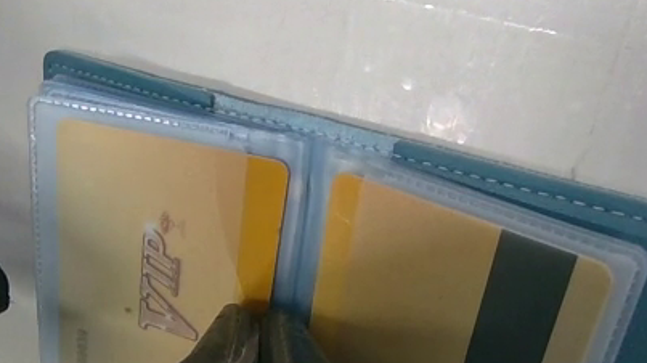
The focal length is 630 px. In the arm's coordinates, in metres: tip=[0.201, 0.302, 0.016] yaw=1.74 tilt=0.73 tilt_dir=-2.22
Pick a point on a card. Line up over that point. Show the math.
Card: at (458, 317)
Where the gripper would land: (273, 309)
Offset right in the image ~ 0.046 m
Offset up in the image ~ 0.014 m
Image right, in the arm's axes = (cos(yaw), sin(yaw)) = (cos(1.74), sin(1.74)) = (-0.168, 0.986)
Image up, in the arm's axes = (-sin(yaw), cos(yaw)) = (-0.986, -0.168)
Move = offset right * image right + offset up * image up = 0.046 * (-0.168, 0.986) + 0.014 * (-0.986, -0.168) = (-0.022, 0.043) m
Target = tip + move = (0.201, 0.302) + (-0.022, 0.043) = (0.179, 0.345) m
Distance to move = sqrt((-0.022)**2 + 0.043**2) = 0.048 m
Lined up already (within 0.02 m)? 0.048 >= 0.02, so no
